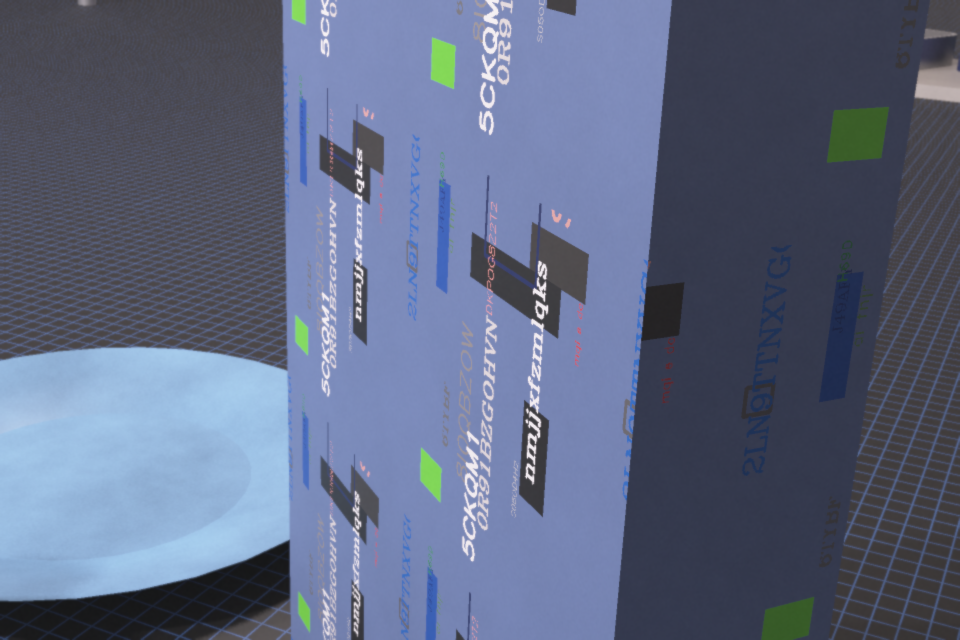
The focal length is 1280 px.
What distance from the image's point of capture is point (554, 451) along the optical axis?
253mm

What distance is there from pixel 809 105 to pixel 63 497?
0.416 m

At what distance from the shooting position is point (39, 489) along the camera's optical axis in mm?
550

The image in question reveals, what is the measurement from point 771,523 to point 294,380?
201mm

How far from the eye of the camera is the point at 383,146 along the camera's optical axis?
1.039ft

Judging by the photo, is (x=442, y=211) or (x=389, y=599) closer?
(x=442, y=211)

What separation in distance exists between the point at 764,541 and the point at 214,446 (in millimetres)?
390

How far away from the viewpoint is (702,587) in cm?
24.6

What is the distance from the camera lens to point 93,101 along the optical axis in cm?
134.8

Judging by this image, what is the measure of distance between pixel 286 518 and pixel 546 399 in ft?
0.928

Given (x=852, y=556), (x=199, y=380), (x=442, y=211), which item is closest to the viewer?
(x=442, y=211)

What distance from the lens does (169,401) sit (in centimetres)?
63.2

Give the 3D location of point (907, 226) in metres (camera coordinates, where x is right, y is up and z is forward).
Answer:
(0.339, 0.074, 1.017)

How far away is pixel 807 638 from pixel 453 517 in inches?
3.38

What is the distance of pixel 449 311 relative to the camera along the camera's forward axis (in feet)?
0.957

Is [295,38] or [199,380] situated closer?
[295,38]

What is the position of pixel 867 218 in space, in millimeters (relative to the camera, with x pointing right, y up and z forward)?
(70, 18, 232)

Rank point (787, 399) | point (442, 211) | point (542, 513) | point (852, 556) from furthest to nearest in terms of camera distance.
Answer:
point (852, 556), point (442, 211), point (542, 513), point (787, 399)

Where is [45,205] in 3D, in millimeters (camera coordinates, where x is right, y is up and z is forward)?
(-330, 87, 974)

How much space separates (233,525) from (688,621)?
30.6 centimetres

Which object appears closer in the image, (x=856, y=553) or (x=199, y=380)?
(x=856, y=553)

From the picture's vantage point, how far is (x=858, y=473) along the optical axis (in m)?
0.605

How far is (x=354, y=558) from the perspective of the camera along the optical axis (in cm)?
37.6
